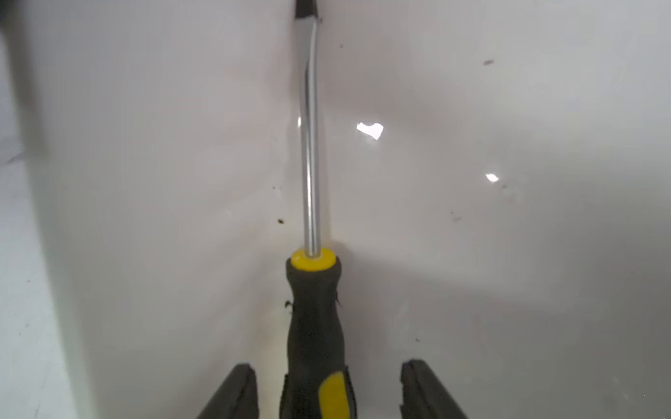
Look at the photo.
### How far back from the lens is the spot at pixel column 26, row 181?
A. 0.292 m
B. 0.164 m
B

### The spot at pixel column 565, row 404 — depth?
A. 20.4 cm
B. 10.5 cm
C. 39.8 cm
B

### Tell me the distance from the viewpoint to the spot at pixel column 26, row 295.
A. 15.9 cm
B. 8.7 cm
A

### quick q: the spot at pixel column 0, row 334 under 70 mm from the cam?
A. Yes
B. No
B

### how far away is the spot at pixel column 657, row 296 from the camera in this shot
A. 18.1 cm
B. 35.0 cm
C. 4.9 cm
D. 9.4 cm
D

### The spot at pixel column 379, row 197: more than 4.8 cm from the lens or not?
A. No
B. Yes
B

